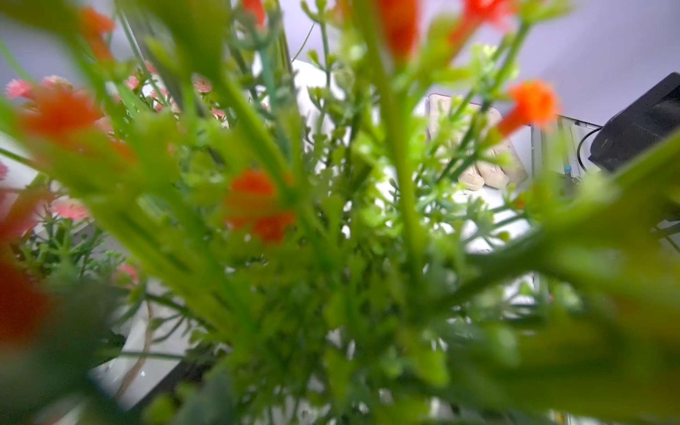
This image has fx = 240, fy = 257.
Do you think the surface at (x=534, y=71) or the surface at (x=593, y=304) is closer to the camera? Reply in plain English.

The surface at (x=593, y=304), I think.

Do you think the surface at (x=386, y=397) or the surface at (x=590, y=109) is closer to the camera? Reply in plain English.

The surface at (x=386, y=397), I think.

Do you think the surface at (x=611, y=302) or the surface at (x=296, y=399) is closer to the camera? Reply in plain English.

The surface at (x=611, y=302), I think.

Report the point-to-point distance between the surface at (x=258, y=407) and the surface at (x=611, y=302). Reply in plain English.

They're about 7.1 cm apart.

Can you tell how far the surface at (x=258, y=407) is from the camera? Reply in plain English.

5.8 cm.

